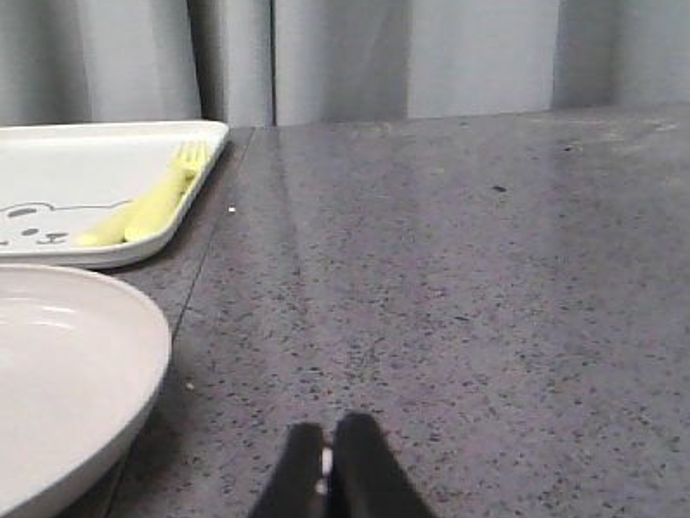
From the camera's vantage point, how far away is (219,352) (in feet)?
1.169

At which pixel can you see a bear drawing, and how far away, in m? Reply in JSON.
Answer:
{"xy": [19, 222], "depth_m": 0.506}

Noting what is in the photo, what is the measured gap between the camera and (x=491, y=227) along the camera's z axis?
1.552ft

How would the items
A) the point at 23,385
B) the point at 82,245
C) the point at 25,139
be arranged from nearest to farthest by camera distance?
the point at 23,385 → the point at 82,245 → the point at 25,139

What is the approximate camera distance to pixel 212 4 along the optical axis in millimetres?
689

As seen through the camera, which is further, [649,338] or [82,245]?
[82,245]

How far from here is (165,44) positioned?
687 millimetres

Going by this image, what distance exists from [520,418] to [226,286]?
0.561ft

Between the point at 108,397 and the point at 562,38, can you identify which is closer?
the point at 108,397

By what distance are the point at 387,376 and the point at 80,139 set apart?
437mm

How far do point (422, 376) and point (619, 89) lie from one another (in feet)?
1.619

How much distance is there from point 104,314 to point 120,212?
15.8 centimetres

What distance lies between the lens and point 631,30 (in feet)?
2.339

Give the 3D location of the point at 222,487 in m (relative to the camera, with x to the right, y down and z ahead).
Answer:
(-0.039, 0.073, 0.274)

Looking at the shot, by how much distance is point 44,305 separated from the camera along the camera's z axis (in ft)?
1.211

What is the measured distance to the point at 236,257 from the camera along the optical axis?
450 mm

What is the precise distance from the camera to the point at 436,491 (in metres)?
0.267

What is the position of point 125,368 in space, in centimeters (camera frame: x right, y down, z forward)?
(-8.3, 4.1, 32.3)
